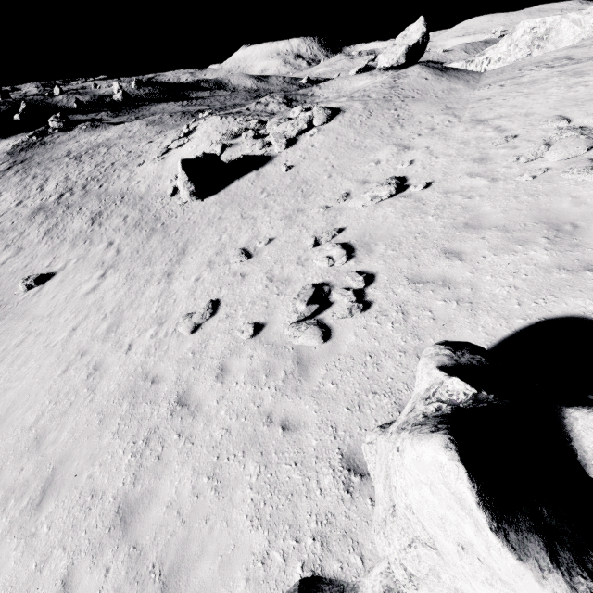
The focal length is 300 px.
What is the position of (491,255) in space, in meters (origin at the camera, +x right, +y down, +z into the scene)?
(4.21, -0.89, 6.40)

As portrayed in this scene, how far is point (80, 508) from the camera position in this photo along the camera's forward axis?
567 cm

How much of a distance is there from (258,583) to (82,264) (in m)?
17.8

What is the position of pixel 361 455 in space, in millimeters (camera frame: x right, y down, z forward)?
(981, 2387, 4453)

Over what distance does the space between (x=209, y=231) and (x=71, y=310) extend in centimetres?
692

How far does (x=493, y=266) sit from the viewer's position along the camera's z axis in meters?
6.16

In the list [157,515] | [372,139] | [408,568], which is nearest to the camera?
[408,568]

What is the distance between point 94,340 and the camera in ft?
34.3

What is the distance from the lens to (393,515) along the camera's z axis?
3232mm

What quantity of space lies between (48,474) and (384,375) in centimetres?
761

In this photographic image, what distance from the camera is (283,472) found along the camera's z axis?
15.5 feet

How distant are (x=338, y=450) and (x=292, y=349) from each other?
2.45 metres

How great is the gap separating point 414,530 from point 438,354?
1838mm

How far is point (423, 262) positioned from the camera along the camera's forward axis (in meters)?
7.11

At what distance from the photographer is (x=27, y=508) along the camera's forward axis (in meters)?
6.11

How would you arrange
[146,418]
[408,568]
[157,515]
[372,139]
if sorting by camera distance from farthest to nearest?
1. [372,139]
2. [146,418]
3. [157,515]
4. [408,568]

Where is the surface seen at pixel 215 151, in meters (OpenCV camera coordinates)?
(-5.56, -9.94, 20.33)

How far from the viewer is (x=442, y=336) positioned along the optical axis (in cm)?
541

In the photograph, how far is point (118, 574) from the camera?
4.54 m

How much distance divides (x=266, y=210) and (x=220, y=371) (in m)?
8.62

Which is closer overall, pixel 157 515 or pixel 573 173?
pixel 157 515

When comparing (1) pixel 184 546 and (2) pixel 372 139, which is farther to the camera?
(2) pixel 372 139

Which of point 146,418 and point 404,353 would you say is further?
point 146,418
